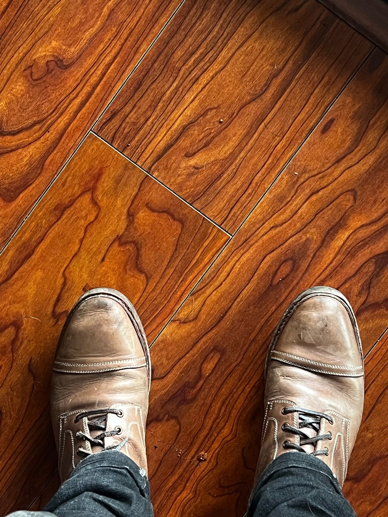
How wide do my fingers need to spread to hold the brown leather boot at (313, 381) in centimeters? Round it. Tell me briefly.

Around 11 cm, I'd say.

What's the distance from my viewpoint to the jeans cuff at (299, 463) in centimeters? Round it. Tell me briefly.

Maybe 75 cm.

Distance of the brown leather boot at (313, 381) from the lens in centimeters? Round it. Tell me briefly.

81 cm from the camera.

